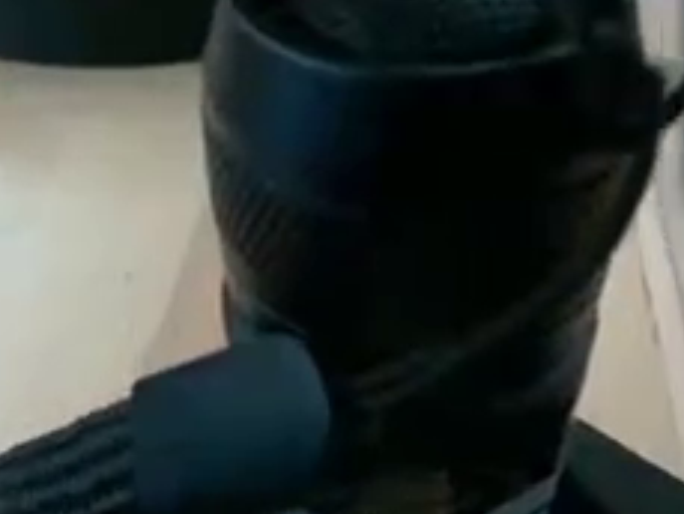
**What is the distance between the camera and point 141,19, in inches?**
10.3 inches

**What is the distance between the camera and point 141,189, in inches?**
8.7 inches

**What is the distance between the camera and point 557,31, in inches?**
2.4 inches

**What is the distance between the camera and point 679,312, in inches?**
7.5 inches

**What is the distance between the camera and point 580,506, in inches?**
3.2 inches

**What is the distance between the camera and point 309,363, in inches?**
2.5 inches

